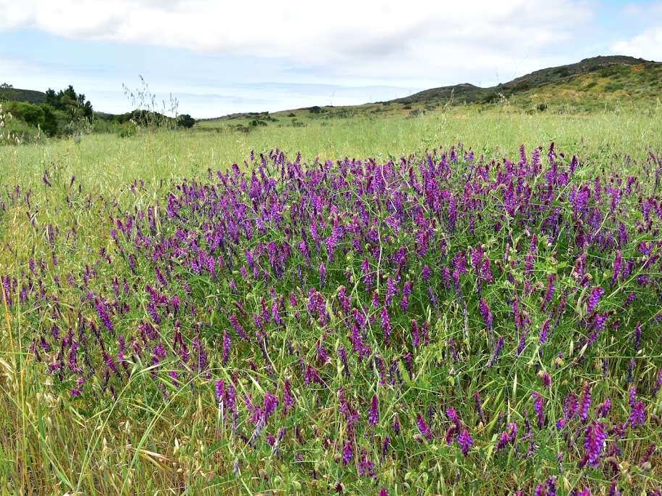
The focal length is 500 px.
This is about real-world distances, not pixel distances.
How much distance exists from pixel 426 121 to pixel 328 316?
11719mm

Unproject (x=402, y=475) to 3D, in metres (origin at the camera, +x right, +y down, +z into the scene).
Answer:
(0.24, 0.76, 1.66)

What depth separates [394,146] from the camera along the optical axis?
930 cm

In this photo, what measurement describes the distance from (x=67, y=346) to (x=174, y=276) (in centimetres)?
71

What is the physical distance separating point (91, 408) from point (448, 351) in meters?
1.53

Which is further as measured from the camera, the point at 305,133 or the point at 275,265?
the point at 305,133

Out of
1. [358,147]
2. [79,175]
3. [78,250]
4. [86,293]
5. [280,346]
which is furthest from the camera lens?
[358,147]

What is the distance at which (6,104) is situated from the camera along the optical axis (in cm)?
2300

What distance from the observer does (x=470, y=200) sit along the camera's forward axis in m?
2.78

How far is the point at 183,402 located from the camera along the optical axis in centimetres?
207

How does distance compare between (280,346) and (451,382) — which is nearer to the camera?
(451,382)

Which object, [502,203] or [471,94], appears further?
[471,94]

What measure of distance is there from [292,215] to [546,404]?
1727 mm

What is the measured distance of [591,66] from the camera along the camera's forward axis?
3574 cm

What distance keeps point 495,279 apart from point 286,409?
1.11 meters

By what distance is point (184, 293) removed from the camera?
8.58 feet

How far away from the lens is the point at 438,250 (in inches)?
100

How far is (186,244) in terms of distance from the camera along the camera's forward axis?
2.96m

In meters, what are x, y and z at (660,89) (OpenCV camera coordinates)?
(13.82, -6.64, 21.03)

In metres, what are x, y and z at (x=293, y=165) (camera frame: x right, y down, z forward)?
(-0.29, -0.65, 3.88)

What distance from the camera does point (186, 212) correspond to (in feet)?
12.1

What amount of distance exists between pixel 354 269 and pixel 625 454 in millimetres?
1351

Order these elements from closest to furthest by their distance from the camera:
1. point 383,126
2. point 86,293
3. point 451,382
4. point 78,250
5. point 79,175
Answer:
point 451,382, point 86,293, point 78,250, point 79,175, point 383,126
